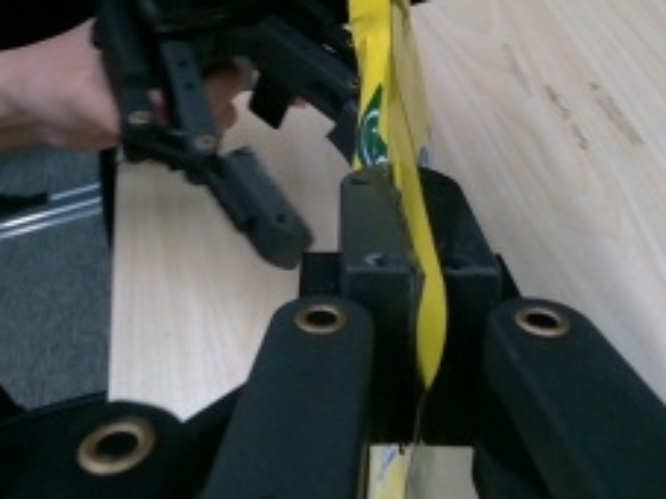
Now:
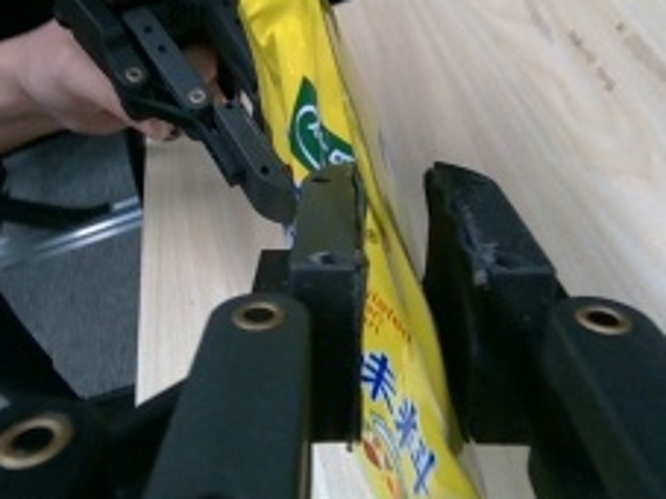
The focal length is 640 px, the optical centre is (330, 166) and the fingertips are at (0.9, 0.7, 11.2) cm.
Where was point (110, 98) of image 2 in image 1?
[114, 122]
